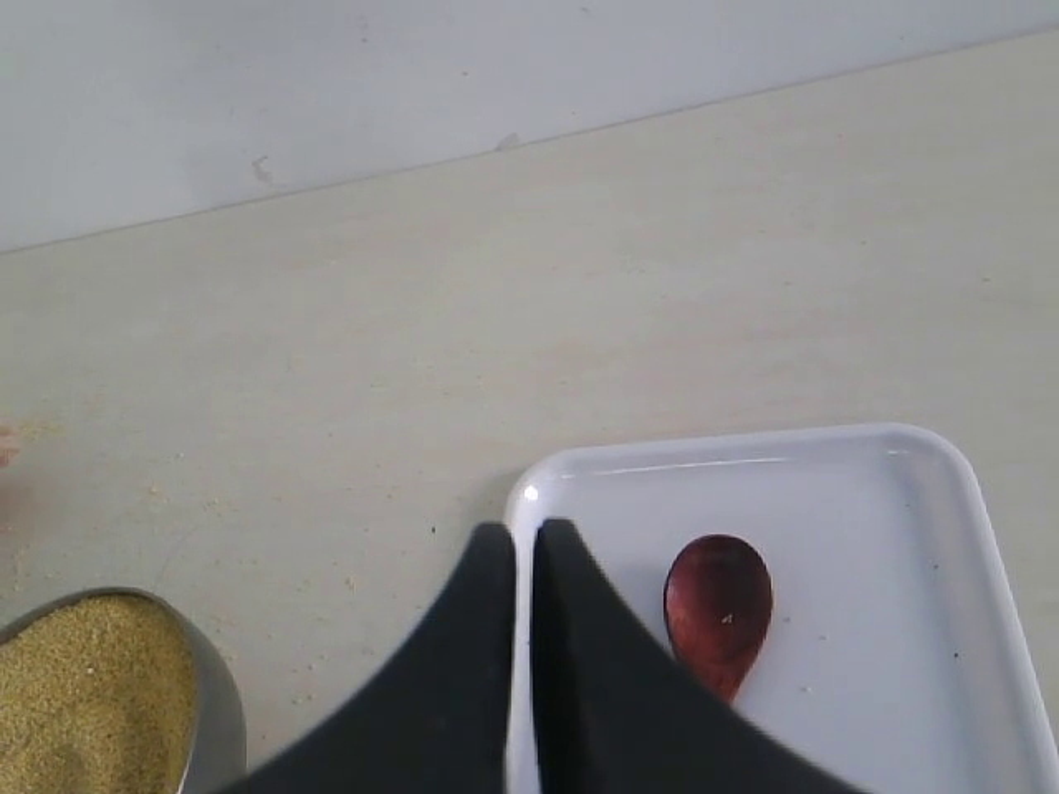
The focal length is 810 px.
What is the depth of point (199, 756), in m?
0.27
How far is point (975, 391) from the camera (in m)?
0.36
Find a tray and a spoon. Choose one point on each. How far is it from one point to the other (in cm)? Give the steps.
Tray: at (861, 498), depth ≈ 34.2 cm
Spoon: at (715, 611), depth ≈ 31.5 cm
Offset across the image ≈ 7.7 cm
Depth offset = 34.2 − 31.5 = 2.7 cm
Straight-line distance = √(offset across the image² + depth offset²) = √(7.7² + 2.7²) = 8.2 cm
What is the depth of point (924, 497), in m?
0.33
